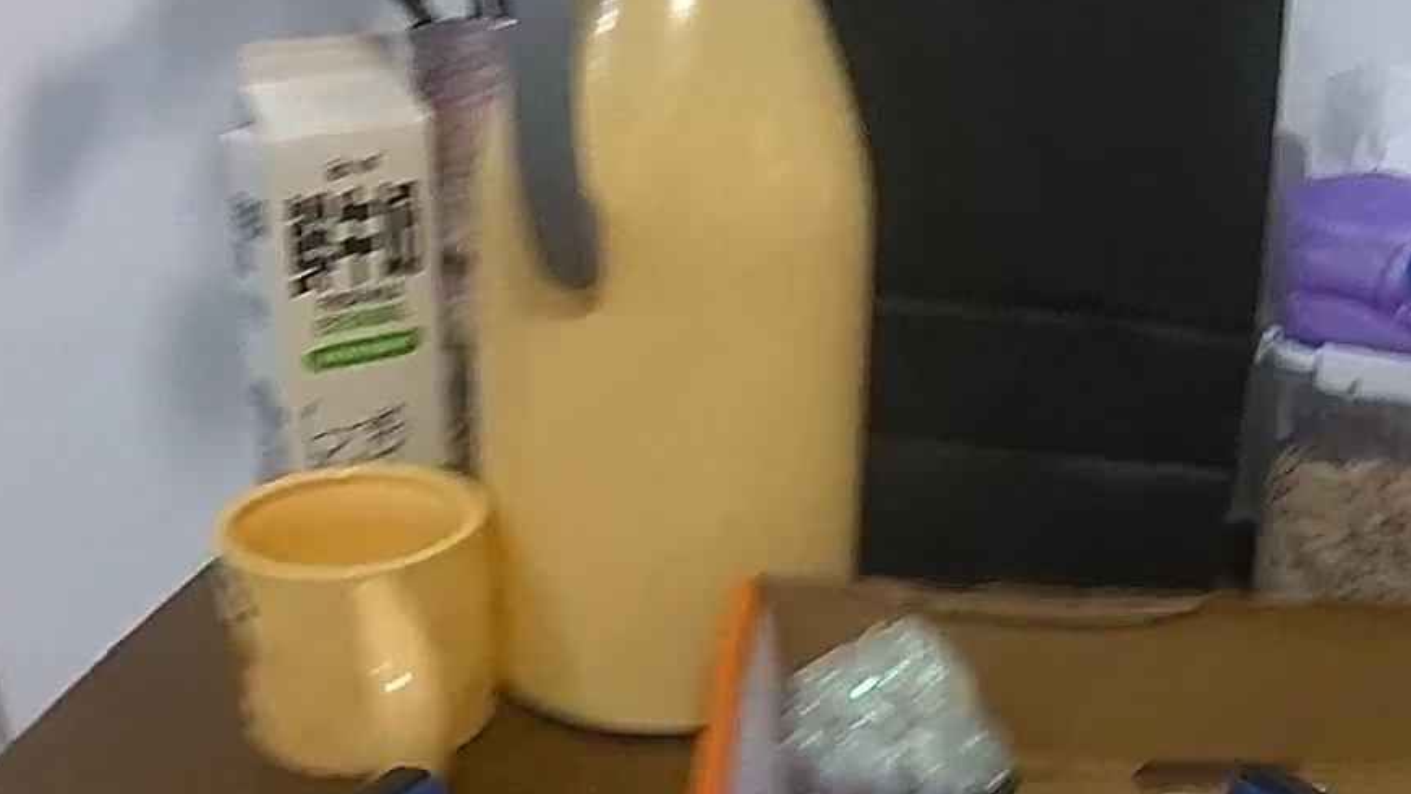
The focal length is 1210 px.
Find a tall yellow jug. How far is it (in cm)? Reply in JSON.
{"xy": [669, 290], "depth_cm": 36.1}
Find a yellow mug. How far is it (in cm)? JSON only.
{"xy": [355, 584], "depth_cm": 34.5}
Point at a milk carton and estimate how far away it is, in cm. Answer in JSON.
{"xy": [328, 159], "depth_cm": 43.4}
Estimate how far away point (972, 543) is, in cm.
53.7
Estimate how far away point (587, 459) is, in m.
0.381
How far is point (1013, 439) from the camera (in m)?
0.523
